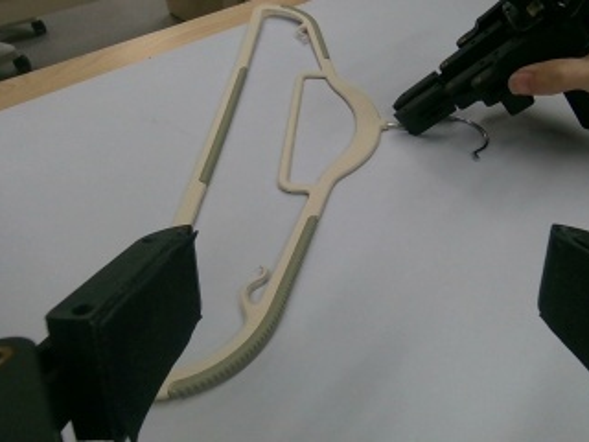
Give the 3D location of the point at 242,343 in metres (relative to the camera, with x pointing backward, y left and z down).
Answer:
(-0.191, 0.024, 0.058)

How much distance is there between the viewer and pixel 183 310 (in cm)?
8.9

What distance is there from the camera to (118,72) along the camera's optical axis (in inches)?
14.72

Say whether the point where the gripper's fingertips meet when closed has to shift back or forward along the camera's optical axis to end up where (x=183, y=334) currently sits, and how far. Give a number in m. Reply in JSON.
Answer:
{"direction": "back", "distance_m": 0.023}

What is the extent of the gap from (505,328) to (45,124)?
35.0 cm

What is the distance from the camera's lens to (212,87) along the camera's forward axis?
1.160 feet

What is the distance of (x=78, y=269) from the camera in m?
0.229

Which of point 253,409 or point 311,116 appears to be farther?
point 311,116

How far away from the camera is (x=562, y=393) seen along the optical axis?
168mm

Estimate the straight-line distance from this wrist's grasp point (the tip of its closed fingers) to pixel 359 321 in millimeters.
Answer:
98

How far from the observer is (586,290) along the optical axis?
0.076m

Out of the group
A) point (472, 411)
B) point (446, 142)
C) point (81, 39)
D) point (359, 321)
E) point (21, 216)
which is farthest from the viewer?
point (81, 39)

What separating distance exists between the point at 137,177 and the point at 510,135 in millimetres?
275

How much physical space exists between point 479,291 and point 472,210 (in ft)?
0.199

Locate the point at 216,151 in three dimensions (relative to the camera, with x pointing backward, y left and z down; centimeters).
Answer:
(-29.0, 5.5, -4.9)

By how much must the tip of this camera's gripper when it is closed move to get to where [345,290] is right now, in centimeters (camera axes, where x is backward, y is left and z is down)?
(-9.9, -0.8, 2.9)

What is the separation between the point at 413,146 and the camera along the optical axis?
0.952 feet

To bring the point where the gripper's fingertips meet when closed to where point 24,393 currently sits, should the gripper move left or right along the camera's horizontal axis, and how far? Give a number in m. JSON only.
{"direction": "left", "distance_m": 0.055}

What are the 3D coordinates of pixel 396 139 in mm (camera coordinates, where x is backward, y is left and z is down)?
(-297, -78, -62)

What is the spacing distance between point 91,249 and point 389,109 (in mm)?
237

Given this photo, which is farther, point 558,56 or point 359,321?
point 558,56

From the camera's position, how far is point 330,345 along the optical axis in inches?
7.54

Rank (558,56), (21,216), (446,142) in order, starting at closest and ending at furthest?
(558,56), (21,216), (446,142)

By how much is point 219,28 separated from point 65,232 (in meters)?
0.334

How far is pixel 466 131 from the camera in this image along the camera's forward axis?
29.9 centimetres

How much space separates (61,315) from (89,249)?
7.61 inches
